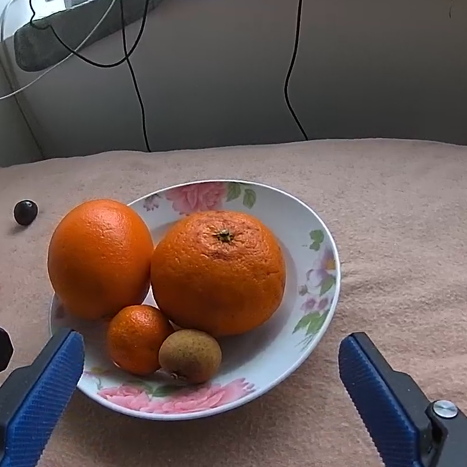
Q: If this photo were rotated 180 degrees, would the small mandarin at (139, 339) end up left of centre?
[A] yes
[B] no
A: B
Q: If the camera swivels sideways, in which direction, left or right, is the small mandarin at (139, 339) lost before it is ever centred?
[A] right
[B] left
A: A
